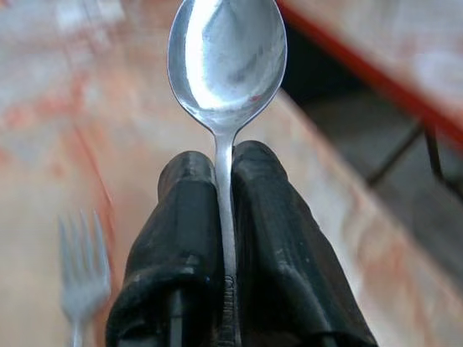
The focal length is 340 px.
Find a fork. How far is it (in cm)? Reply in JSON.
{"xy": [84, 253], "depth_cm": 16.7}
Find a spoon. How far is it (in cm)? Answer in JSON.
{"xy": [227, 44], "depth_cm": 11.5}
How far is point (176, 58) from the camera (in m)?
0.12
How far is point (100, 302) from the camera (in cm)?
14.8
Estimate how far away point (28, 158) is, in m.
0.22
